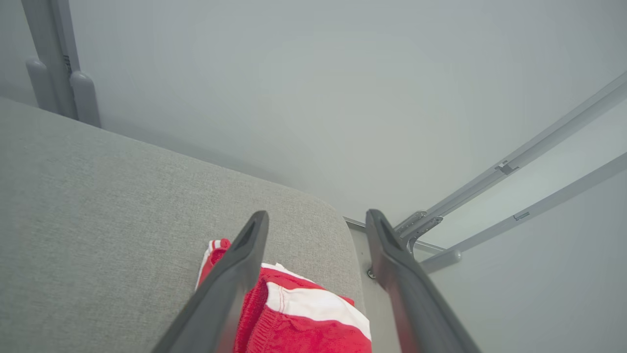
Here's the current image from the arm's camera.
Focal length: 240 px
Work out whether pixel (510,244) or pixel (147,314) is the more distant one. Pixel (510,244).
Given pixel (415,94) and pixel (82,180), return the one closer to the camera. Pixel (82,180).
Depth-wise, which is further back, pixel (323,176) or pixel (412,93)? Pixel (323,176).
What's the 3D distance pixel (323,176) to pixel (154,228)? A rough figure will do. 17 inches.
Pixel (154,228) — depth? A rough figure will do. 10 inches.
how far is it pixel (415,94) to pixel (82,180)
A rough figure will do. 21 inches.
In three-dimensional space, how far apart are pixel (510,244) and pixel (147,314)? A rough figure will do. 32 inches.
